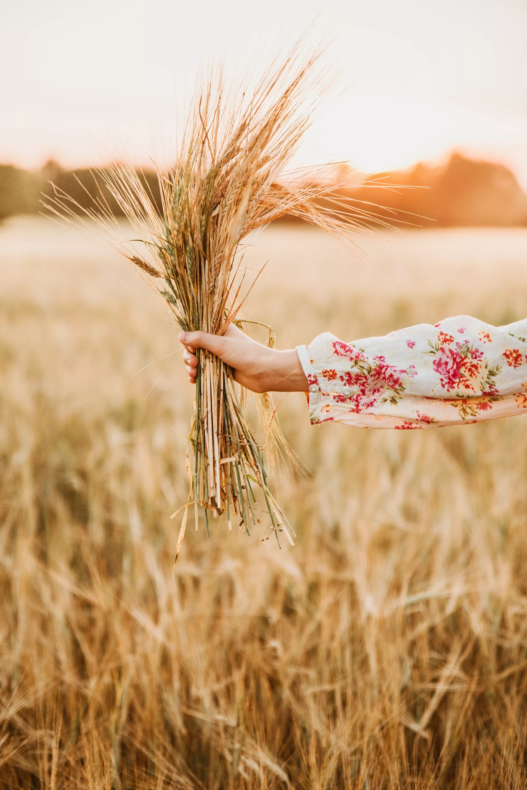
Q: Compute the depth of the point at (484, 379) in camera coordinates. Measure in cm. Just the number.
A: 83.7
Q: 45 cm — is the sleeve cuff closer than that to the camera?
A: no
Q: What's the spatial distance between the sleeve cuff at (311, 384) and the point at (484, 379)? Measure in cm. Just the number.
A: 21.1
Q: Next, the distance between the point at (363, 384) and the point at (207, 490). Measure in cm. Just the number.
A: 24.0
